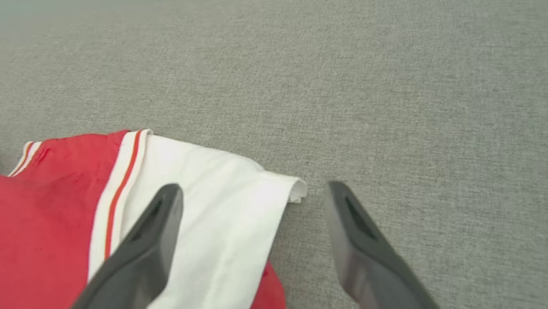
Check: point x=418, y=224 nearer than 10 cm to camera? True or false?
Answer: false
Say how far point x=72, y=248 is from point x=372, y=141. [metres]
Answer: roughly 0.17 m
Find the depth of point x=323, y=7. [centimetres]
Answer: 31 cm, roughly.
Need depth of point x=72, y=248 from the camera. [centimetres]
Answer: Roughly 17 cm.
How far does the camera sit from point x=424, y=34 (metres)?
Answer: Point x=424, y=34 sits about 0.26 m away.
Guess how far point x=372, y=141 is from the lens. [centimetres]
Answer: Maybe 21 cm.
